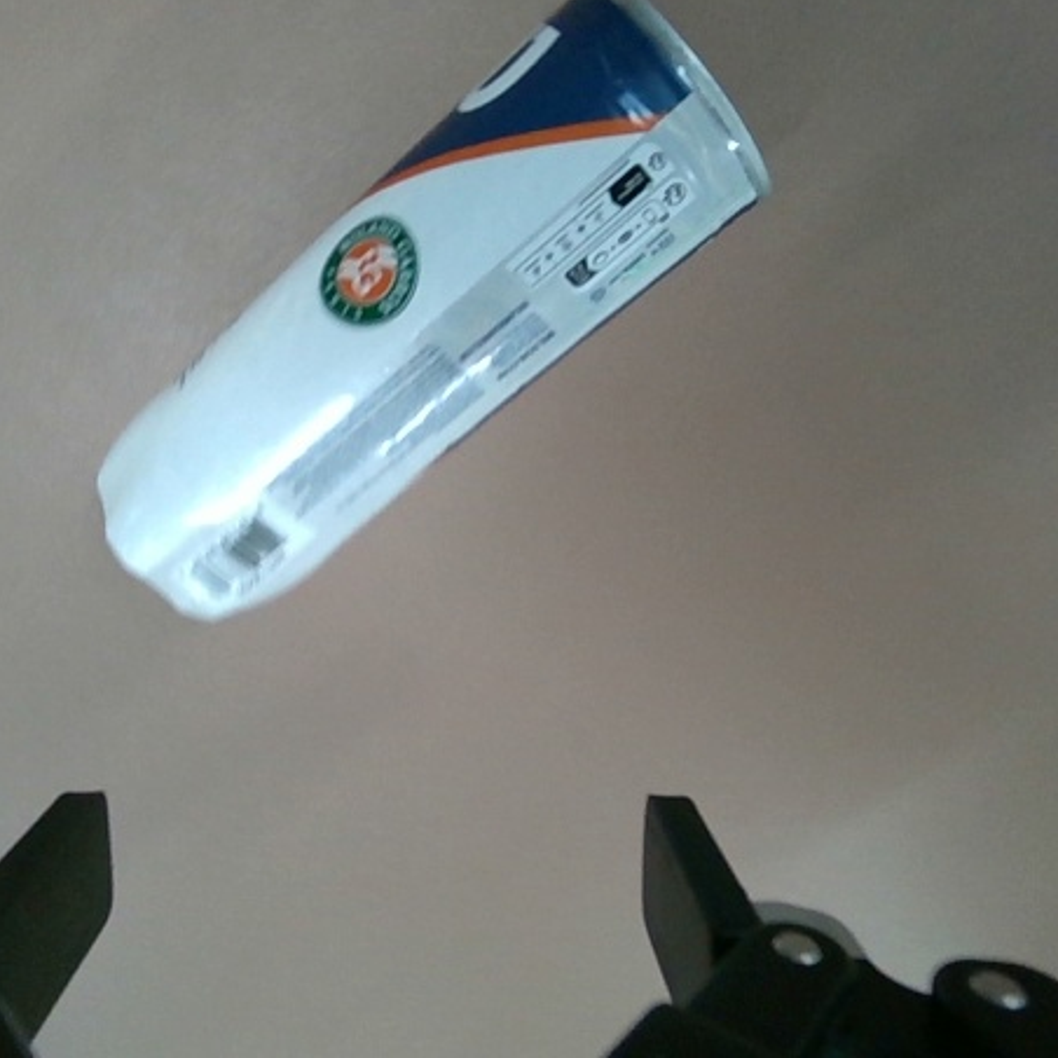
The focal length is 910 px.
the can located at (600, 155) breadth:
3 inches
the can located at (600, 155) measured length:
8 inches
the can located at (600, 155) z distance from camera:
9 inches
